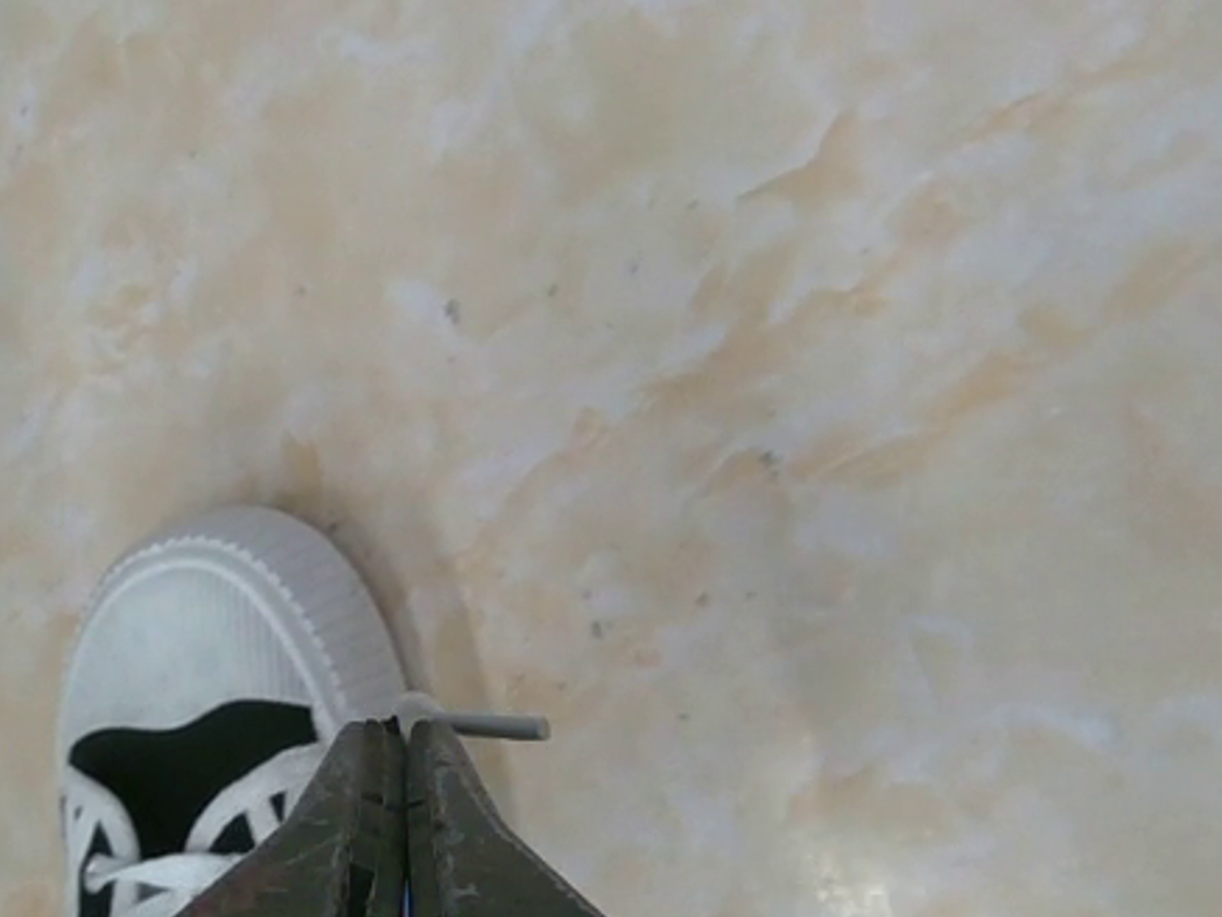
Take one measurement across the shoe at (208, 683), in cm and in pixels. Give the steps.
Real size: about 9.2 cm
Edge pixels: (64, 825), (340, 555)
Size in the image = sqrt((340 - 64)^2 + (825 - 555)^2) = 386 px
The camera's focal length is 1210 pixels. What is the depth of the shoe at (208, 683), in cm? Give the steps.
Distance from the camera = focal length * real size / size in the image = 1210 * 9.2 / 386 = 28.8 cm
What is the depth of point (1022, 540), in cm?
23.2
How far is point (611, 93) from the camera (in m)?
0.270
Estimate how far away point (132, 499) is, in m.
0.335
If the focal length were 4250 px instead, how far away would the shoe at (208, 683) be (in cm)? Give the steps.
Distance from the camera = focal length * real size / size in the image = 4250 * 9.2 / 386 = 101.3 cm
